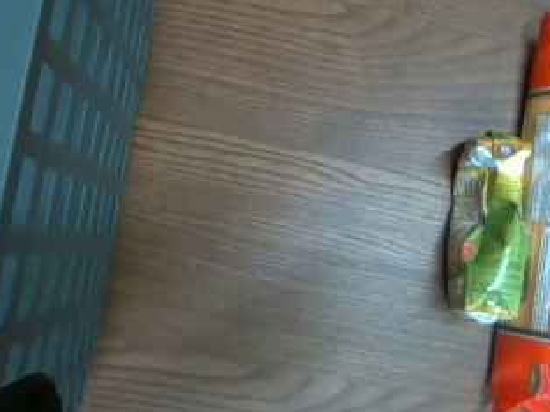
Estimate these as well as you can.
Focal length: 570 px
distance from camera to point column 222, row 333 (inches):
16.9
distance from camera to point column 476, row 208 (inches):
15.2
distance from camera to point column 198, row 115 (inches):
17.5
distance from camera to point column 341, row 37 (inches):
17.5
